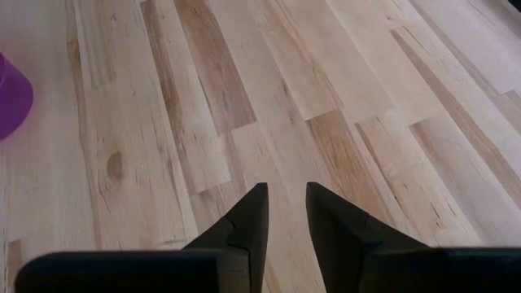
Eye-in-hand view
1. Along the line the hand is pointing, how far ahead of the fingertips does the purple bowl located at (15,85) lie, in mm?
198 millimetres
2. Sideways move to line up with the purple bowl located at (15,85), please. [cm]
left 28.7 centimetres
